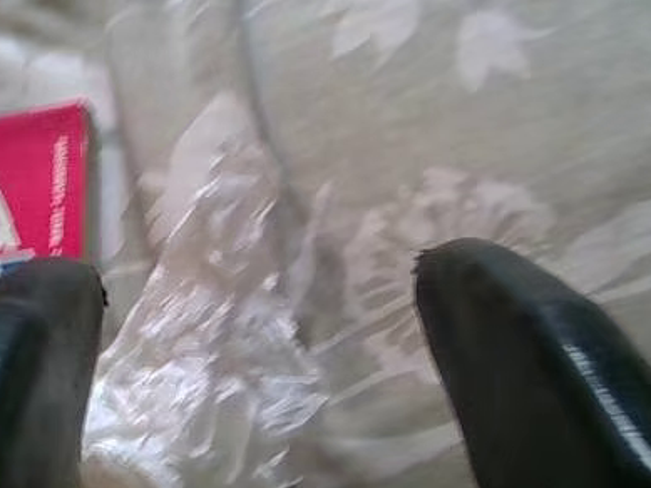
Find the depth of point (482, 39). Answer in centimeters.
Somewhere near 20.9 centimeters.
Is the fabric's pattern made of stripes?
No, it's flowers and leaves.
what depth is the spot at (205, 391) at
Answer in centimeters.
I'd estimate 13.6 centimeters.
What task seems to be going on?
Possibly reaching for the crinkled plastic.
How distant is point (196, 416) from the spot at (205, 391), in centimeters?
Roughly 0.5 centimeters.
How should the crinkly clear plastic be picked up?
Pinch a raised fold gently.
